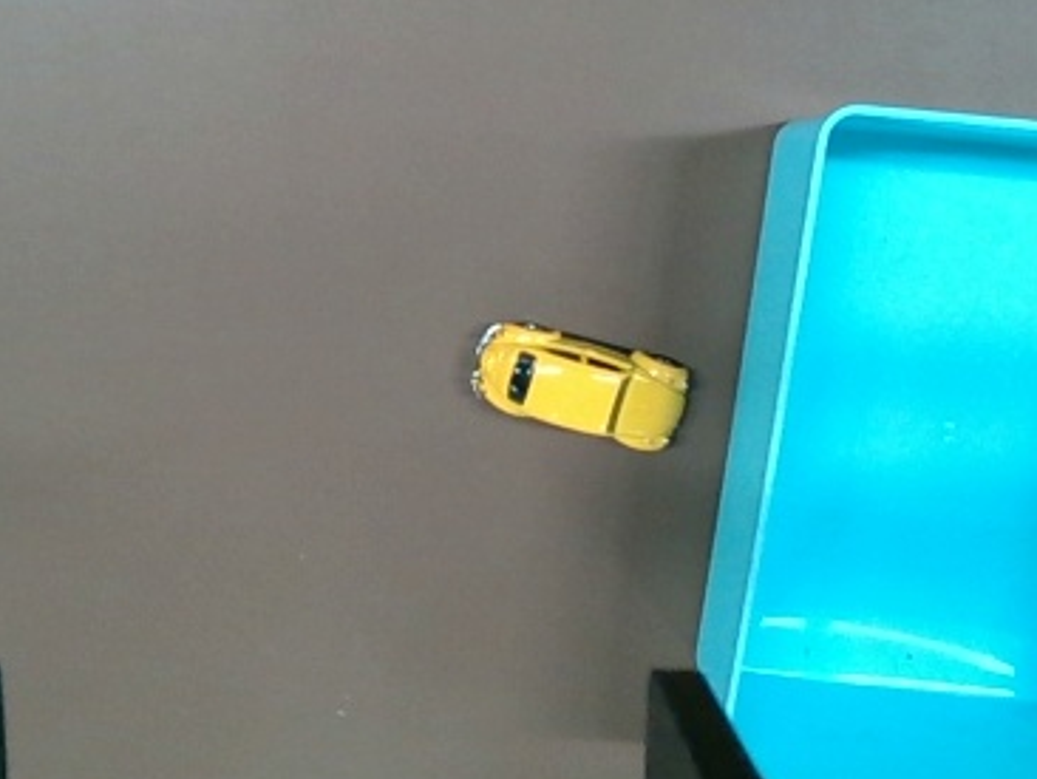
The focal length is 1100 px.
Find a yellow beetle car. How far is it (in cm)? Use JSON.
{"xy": [551, 375], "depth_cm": 54.1}
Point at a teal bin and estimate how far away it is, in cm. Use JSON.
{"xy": [1010, 559], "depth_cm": 58.0}
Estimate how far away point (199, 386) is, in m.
0.58
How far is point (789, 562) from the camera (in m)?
0.59
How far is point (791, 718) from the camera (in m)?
0.57
